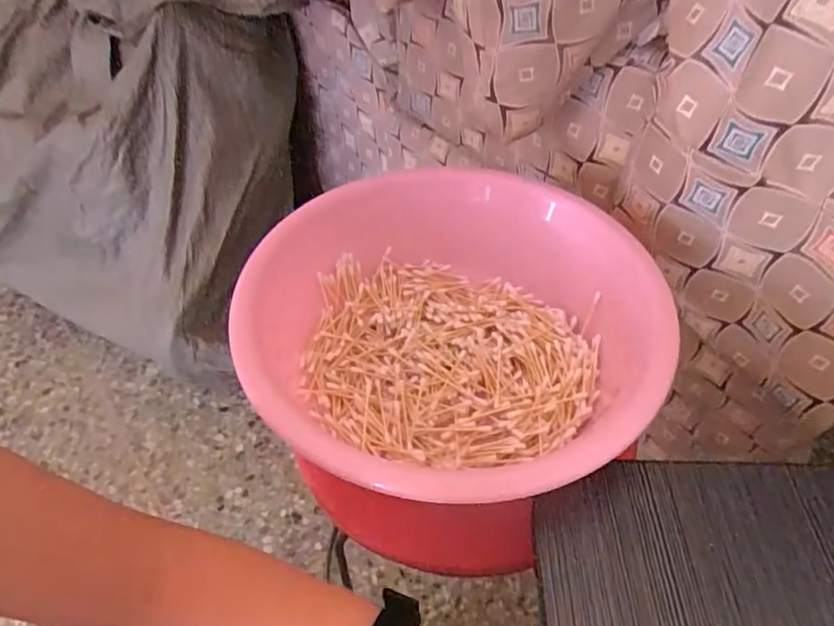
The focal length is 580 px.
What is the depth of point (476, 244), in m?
0.446
